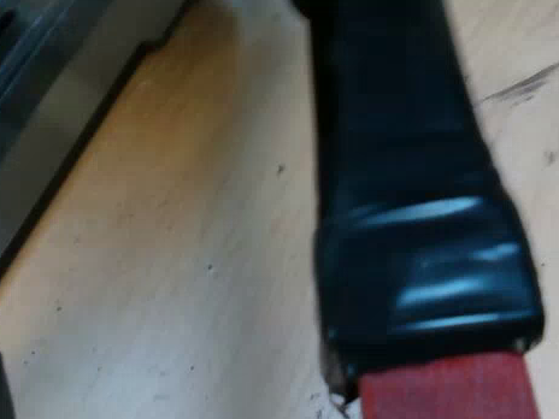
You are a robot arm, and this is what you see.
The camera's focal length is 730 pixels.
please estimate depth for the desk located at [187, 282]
Roughly 28.6 centimeters.

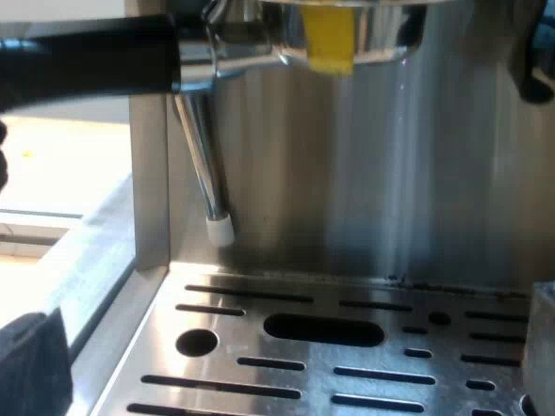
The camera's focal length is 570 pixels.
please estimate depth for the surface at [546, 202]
Roughly 27.4 centimeters.

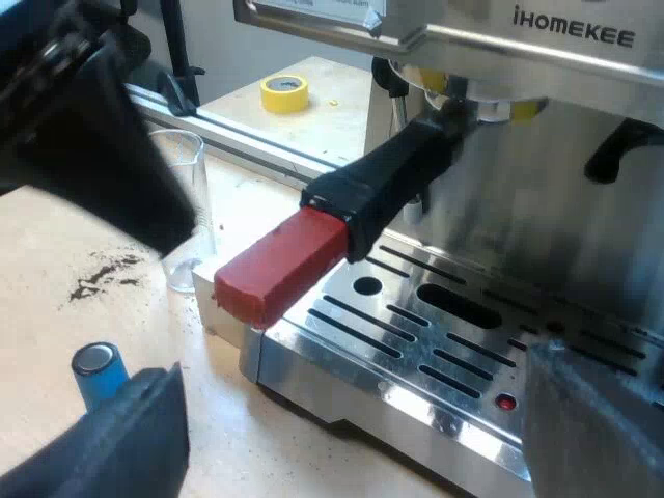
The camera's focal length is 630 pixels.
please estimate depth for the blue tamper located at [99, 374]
Roughly 33.3 centimeters.

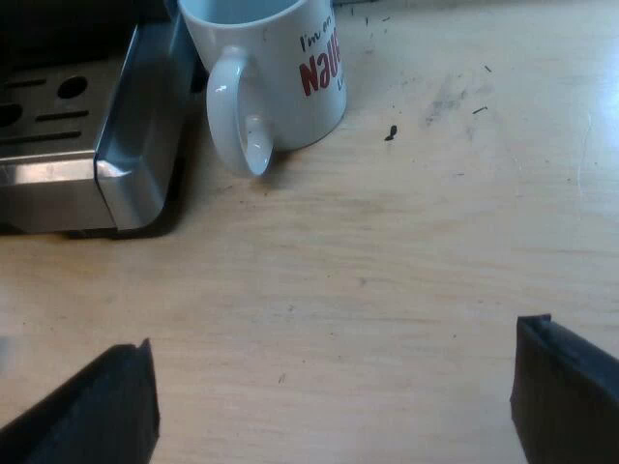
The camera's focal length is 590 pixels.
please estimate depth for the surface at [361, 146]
Roughly 36.6 centimeters.

